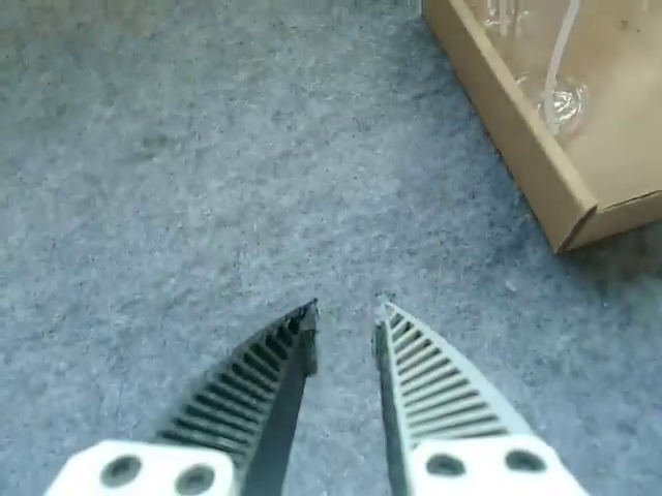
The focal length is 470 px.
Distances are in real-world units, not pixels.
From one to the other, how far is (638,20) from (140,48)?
0.269 m

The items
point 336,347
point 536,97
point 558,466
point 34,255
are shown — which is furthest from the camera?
point 34,255

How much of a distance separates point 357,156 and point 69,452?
0.605 ft

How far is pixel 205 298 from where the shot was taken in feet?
0.707

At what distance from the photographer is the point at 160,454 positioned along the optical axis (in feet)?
0.252

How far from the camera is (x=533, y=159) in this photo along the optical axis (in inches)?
7.03

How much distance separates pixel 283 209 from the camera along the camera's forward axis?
0.224 meters

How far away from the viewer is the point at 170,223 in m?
0.234

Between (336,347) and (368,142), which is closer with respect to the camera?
(336,347)

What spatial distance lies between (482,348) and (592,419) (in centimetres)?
4.4

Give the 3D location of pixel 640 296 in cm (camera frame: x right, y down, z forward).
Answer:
(11.9, 1.9, 18.0)

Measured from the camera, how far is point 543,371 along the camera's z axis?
177 millimetres

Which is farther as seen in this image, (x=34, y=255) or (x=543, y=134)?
(x=34, y=255)

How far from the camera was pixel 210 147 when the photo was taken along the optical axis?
0.807ft

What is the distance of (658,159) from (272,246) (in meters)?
0.170

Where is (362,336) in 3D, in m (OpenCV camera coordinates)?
(0.014, 0.038, 0.196)

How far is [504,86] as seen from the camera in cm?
18.1

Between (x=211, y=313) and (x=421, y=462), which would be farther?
(x=211, y=313)

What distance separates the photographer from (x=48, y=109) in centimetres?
27.9

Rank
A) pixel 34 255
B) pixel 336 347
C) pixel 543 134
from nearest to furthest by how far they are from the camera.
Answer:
pixel 543 134, pixel 336 347, pixel 34 255

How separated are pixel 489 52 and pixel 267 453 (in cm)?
17.0

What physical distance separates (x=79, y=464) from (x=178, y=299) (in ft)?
0.484

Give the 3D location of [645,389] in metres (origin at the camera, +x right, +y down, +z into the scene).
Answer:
(0.114, 0.051, 0.169)
